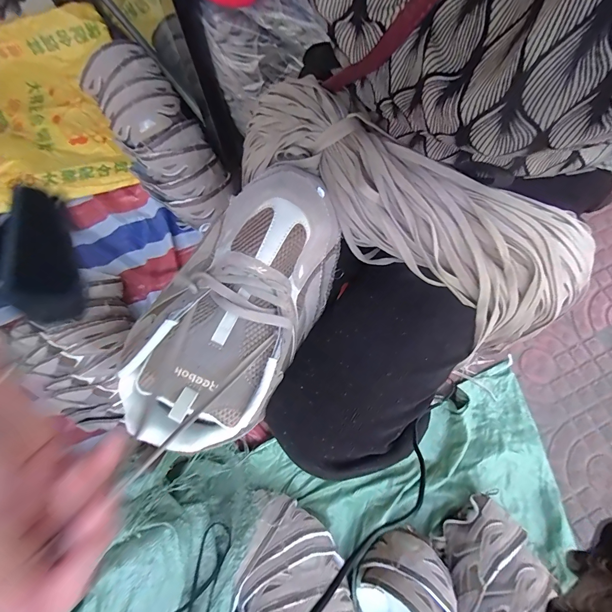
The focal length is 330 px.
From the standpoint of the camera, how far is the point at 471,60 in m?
0.176

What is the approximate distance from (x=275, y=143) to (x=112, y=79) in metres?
0.613

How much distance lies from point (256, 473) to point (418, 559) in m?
0.318

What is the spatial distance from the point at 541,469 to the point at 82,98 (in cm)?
142.5

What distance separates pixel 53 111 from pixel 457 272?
1.171m

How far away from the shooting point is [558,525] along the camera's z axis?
25.20 inches

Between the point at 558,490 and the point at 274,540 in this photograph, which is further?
the point at 558,490

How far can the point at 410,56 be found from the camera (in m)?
0.201

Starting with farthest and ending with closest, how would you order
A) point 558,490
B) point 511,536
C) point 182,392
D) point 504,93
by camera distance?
point 558,490, point 511,536, point 182,392, point 504,93

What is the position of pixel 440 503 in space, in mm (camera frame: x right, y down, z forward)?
(265, 388, 649)

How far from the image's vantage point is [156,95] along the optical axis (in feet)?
2.262

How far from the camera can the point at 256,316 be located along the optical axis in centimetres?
25.9

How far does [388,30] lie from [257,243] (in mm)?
164

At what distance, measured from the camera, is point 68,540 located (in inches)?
5.59

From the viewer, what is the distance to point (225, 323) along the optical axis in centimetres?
25.7

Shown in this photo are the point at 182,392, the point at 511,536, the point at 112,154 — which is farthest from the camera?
the point at 112,154

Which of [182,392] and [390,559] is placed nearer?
[182,392]

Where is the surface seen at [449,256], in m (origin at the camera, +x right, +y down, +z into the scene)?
(0.121, -0.042, 0.279)

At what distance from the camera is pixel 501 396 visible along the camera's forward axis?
2.355 ft

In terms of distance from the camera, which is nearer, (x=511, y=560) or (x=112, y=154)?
(x=511, y=560)

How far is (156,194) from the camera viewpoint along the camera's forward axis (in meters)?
0.747

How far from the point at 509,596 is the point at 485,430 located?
10.54 inches

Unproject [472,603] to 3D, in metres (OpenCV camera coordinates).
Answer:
(0.265, 0.475, 0.527)
